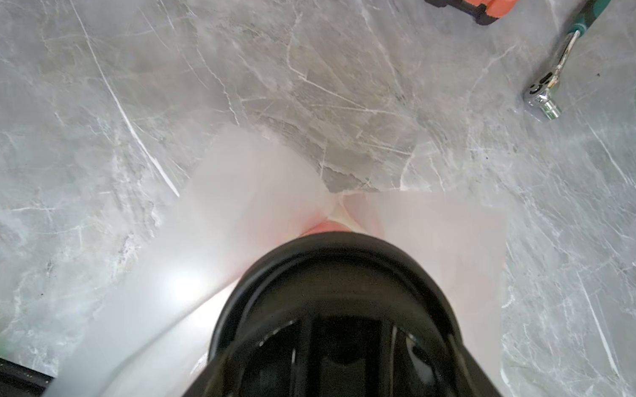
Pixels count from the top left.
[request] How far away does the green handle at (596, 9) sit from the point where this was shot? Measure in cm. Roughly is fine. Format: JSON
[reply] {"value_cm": 30}
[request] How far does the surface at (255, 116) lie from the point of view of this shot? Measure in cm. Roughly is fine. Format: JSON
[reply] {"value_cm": 33}
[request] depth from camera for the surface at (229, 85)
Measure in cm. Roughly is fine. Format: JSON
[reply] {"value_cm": 33}
